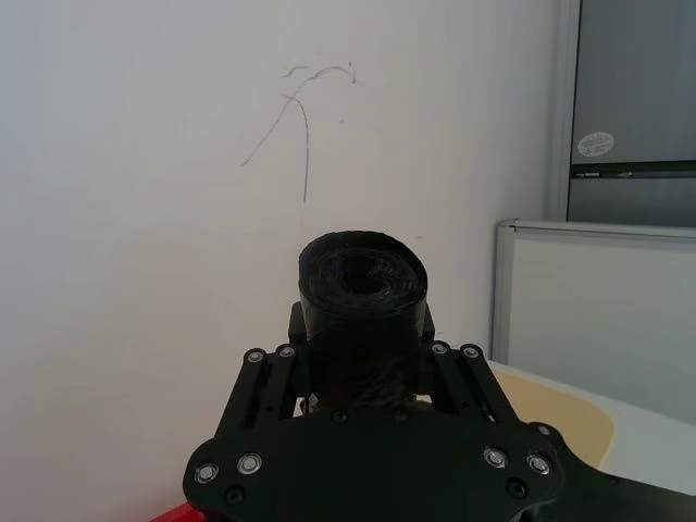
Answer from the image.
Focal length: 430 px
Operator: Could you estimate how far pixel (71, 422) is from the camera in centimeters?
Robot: 32.6cm
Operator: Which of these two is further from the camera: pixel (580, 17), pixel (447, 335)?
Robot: pixel (580, 17)
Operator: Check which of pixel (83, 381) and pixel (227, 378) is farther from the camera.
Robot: pixel (227, 378)
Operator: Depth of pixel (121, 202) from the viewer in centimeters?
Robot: 31.8cm
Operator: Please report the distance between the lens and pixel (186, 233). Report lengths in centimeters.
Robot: 35.8cm
